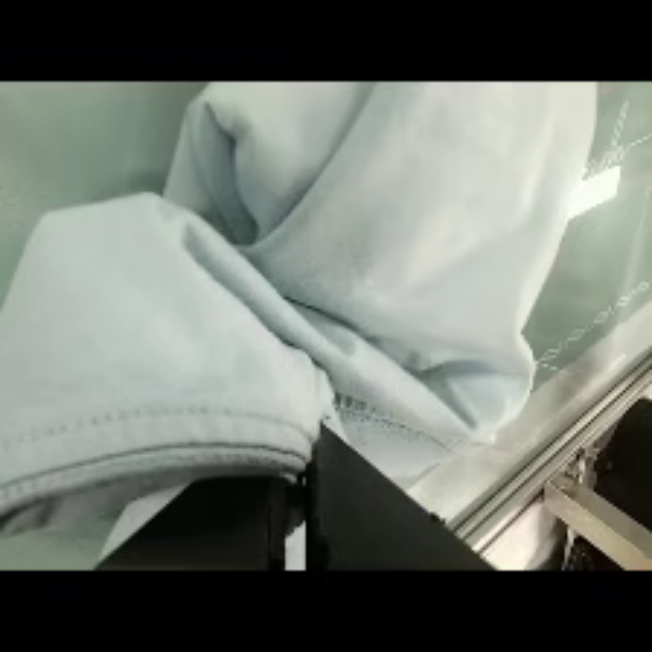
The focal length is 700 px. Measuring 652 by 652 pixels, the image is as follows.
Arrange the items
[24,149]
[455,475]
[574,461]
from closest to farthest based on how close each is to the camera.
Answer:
1. [24,149]
2. [455,475]
3. [574,461]

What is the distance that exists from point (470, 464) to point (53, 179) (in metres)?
0.29

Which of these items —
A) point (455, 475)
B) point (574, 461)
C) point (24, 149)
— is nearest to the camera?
point (24, 149)

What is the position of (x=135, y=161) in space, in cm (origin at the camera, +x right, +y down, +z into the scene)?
(-4.8, -5.0, 19.7)

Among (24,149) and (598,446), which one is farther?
(598,446)

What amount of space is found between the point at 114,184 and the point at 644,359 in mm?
481

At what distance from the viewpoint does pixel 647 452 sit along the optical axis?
508 millimetres

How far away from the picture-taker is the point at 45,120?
17.7 cm

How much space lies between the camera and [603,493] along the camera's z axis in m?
0.53

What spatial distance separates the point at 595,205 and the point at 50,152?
323mm

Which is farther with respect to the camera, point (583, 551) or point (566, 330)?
point (583, 551)

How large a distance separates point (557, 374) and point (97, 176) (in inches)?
13.22

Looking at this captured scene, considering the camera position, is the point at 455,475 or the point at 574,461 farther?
the point at 574,461

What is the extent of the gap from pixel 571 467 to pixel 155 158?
0.39 metres

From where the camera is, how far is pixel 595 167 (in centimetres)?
38.5

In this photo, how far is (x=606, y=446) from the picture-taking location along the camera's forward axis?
523mm

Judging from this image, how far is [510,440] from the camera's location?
16.58 inches

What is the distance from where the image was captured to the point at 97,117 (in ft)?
0.61

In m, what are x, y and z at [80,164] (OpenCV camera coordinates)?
(-0.060, -0.046, 0.186)

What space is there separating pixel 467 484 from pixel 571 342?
119 mm

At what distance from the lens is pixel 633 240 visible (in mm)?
460

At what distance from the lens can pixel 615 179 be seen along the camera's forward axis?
40.8 cm

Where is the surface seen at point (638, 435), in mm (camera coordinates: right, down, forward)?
(248, 72, 517)
